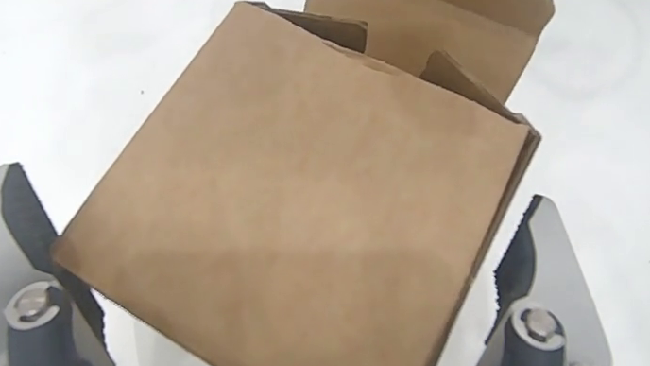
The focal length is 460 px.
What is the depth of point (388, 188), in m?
0.099
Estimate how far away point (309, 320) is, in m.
0.090
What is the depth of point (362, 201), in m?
0.098
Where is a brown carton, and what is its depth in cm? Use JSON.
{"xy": [326, 165], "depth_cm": 10.0}
